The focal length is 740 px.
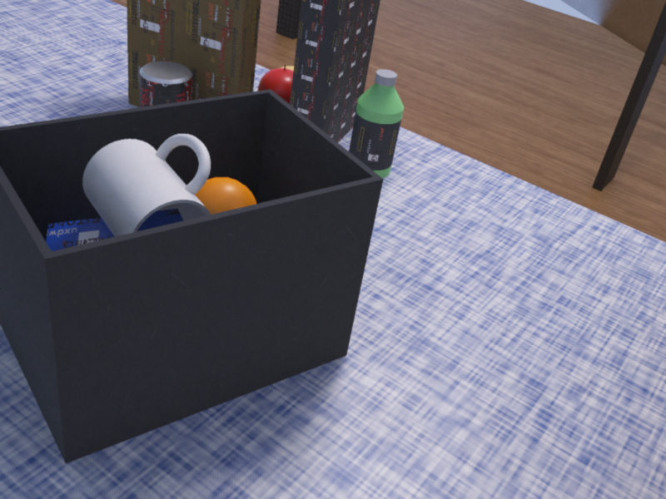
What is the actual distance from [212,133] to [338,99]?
0.383 m

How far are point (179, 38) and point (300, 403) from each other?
63.3cm

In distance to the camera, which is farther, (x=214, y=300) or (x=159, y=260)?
(x=214, y=300)

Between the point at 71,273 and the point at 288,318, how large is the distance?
0.756ft

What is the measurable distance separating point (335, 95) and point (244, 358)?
529 mm

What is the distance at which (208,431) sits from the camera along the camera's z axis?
2.260 ft

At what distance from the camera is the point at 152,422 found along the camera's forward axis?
2.212 feet

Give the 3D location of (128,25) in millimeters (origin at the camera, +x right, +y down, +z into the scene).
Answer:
(-311, -342, 1132)

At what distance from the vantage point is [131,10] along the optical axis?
3.662ft

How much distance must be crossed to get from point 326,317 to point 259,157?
0.209 meters

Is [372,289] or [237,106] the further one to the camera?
[372,289]

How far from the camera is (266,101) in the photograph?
794 mm

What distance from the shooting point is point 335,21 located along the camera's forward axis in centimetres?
100.4

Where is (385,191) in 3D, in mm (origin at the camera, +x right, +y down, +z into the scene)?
(78, -85, 1094)

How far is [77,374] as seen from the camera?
0.589 meters

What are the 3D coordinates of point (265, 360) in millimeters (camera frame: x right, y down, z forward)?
(-65, 108, 720)

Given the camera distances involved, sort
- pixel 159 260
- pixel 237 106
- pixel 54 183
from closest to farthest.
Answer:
pixel 159 260 < pixel 54 183 < pixel 237 106

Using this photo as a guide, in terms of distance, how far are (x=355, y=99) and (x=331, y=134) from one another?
0.100 metres

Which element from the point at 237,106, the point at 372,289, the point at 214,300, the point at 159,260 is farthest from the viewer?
the point at 372,289

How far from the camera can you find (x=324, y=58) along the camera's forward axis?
1038mm

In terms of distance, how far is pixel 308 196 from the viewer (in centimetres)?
62.9

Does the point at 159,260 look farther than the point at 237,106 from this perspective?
No

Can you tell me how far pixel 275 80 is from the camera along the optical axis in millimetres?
1199
